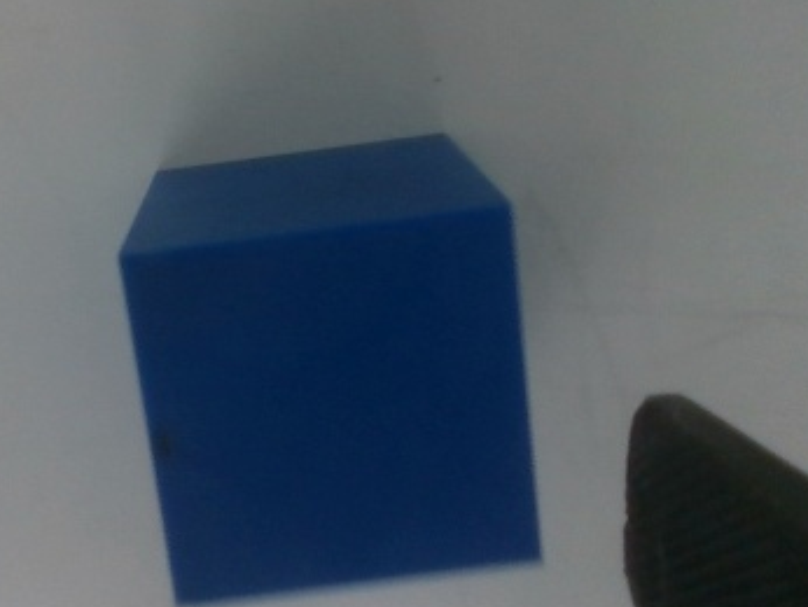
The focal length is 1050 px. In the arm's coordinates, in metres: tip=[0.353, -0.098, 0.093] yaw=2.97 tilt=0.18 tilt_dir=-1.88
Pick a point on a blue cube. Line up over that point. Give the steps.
Blue cube: pixel (332, 363)
Where the gripper would land: (316, 418)
Error right in the picture ≈ 0.002 m
Error up in the picture ≈ 0.007 m
Picture right, in the arm's axes = (cos(yaw), sin(yaw)) = (cos(2.97), sin(2.97)) = (-0.985, 0.171)
Picture up, in the arm's axes = (-sin(yaw), cos(yaw)) = (-0.171, -0.985)
Move = error right · picture right + error up · picture up = 0.002 · (-0.985, 0.171) + 0.007 · (-0.171, -0.985) = (-0.003, -0.007) m
New position = tip + move = (0.353, -0.098) + (-0.003, -0.007) = (0.350, -0.105) m
Distance to move = √((-0.003)² + (-0.007)²) = 0.008 m
Lined up to begin with (within 0.02 m)? 0.008 < 0.02, so yes
